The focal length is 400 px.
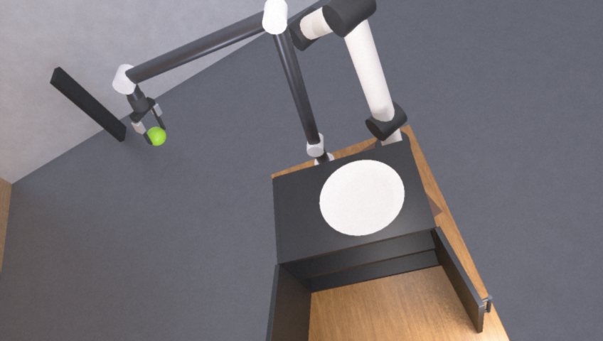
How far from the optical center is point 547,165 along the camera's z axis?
2.08 meters

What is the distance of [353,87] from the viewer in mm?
2880

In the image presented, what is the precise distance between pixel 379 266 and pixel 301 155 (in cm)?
151.7

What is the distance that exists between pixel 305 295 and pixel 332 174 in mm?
397

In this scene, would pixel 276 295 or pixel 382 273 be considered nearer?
pixel 276 295

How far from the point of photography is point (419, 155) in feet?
4.72

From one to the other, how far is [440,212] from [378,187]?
12.74 inches

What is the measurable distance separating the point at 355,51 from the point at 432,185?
55.1 centimetres

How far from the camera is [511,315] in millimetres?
1774

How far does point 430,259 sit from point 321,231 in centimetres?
37.7

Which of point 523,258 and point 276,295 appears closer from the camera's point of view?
point 276,295

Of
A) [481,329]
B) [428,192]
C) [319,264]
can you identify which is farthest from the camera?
[428,192]

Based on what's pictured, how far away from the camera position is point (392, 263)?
4.090ft

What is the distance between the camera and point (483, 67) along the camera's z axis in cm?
257.1

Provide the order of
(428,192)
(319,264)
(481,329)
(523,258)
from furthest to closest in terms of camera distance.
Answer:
(523,258)
(428,192)
(319,264)
(481,329)

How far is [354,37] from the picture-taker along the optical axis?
1063 mm

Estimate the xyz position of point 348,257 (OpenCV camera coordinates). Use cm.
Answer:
(13.7, 25.7, 116.6)

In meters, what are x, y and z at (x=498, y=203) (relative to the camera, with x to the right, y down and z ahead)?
(1.027, 0.173, 2.065)

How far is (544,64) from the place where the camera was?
2.43 metres

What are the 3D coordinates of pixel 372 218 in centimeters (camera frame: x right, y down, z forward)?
(19.1, 12.8, 105.4)

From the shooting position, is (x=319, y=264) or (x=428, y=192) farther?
(x=428, y=192)

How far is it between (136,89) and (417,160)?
97.4cm

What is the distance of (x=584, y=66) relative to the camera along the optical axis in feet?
7.62
